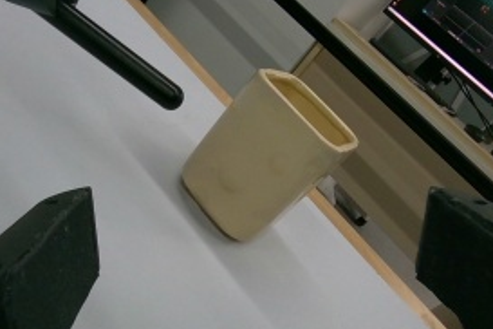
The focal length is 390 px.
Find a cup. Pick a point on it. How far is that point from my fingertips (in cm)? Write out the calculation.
Where the fingertips would meet: at (254, 205), depth: about 11.2 cm
Cup: at (266, 150), depth: about 26.5 cm
Forward = object depth - fingertip depth = 26.5 - 11.2 = 15.3 cm
Right of the fingertips: about 2.0 cm
Down from the fingertips: about -2.8 cm
Straight-line distance = sqrt(forward^2 + right^2 + down^2) = sqrt(15.3^2 + 2.0^2 + (-2.8)^2) = 15.7 cm
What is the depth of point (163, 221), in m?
0.27
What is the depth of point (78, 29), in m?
0.16
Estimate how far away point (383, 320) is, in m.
0.36
